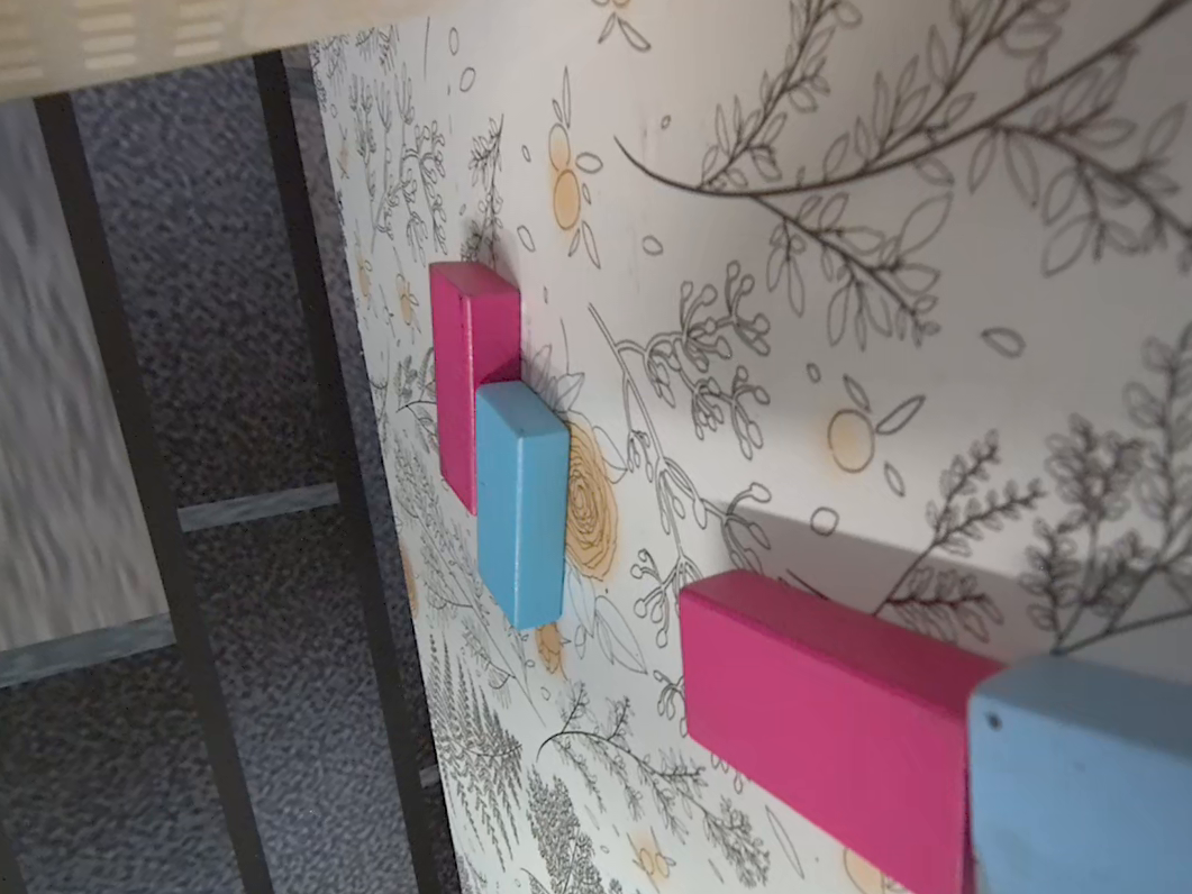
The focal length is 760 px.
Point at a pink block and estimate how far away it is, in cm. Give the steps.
Pixel: (828, 700)
Edges: (804, 814), (876, 619)
Apparent size = sqrt((876 - 804)^2 + (814 - 619)^2) = 208 px
Physical size: about 3.1 cm
Depth = focal length * physical size / apparent size = 760 * 3.1 / 208 = 11.3 cm
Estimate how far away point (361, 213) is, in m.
0.310
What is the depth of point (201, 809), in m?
0.397
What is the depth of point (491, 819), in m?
0.337
